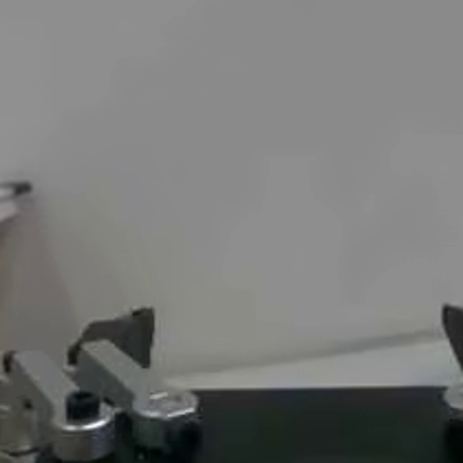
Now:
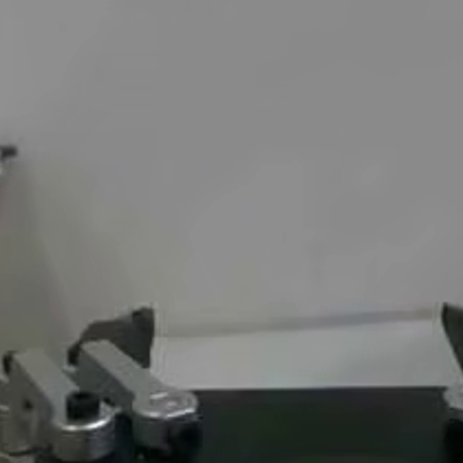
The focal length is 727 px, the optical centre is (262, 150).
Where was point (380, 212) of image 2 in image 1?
[419, 223]
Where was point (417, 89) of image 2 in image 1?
[449, 88]
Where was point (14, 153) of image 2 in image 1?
[28, 189]
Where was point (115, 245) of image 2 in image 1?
[141, 279]
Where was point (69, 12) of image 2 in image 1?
[76, 36]
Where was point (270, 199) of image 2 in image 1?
[301, 218]
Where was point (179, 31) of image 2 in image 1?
[192, 48]
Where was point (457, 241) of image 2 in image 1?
out of view
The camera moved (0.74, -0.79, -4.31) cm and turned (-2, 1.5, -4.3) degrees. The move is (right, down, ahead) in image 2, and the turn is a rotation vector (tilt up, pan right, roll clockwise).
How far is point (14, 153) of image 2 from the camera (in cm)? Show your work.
In image 1: (28, 189)
Lens distortion: small
With the camera's turn undone = (28, 189) rotated by (2, -1.5, 4.3) degrees = (6, 145)
Disparity in x = 6 - 14 = -8 px, too small to triangulate
Estimated depth ~ 75.1 cm
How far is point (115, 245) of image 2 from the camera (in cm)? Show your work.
In image 1: (141, 279)
Lens distortion: small
With the camera's turn undone = (141, 279) rotated by (2, -1.5, 4.3) degrees = (114, 243)
Disparity in y = 243 - 245 = -2 px, too small to triangulate
Estimated depth ~ 76.4 cm
